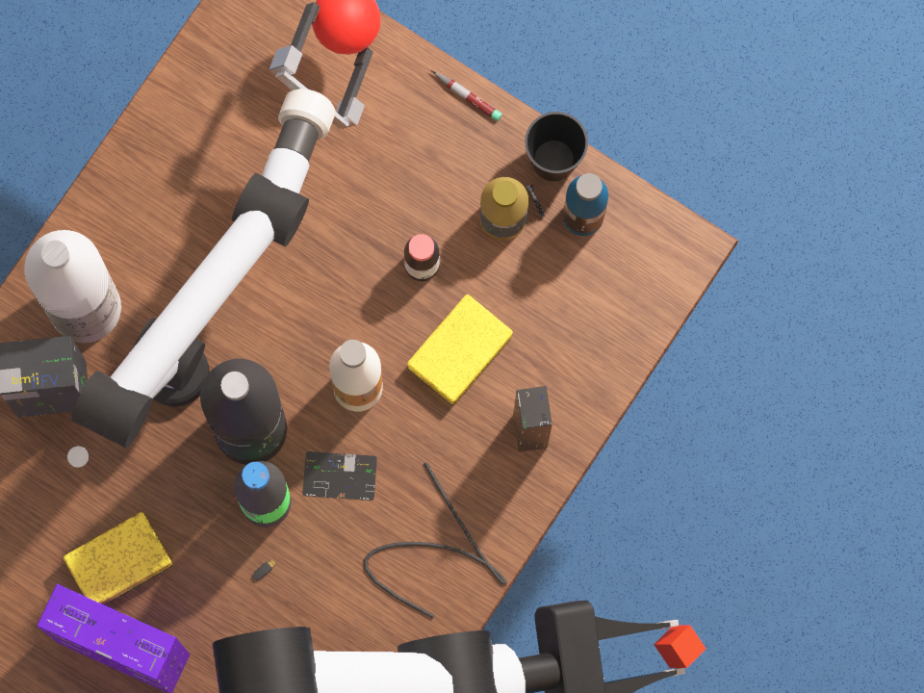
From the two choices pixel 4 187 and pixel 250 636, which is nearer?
pixel 250 636

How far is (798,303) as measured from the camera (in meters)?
4.587

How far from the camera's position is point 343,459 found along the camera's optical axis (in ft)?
12.802

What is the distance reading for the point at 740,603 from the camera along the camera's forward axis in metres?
4.510

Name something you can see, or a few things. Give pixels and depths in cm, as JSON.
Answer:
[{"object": "sponge", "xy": [118, 560], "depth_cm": 384.2}, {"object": "cup", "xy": [555, 144], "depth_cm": 397.1}]

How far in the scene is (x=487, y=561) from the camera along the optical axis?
3.877 metres

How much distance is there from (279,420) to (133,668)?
339 millimetres

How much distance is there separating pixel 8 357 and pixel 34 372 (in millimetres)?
35

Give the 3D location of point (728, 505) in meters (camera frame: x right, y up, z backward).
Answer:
(0.372, -0.222, -4.534)

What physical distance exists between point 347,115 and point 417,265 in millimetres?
196

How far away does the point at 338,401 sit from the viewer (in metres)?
3.912

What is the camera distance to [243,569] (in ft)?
12.723

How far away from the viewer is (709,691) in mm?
4487

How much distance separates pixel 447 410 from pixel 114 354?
1.340ft

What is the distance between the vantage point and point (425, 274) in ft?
12.819

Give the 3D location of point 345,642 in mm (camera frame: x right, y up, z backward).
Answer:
(-139, -352, -3863)

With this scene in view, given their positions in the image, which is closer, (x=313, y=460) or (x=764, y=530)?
(x=313, y=460)
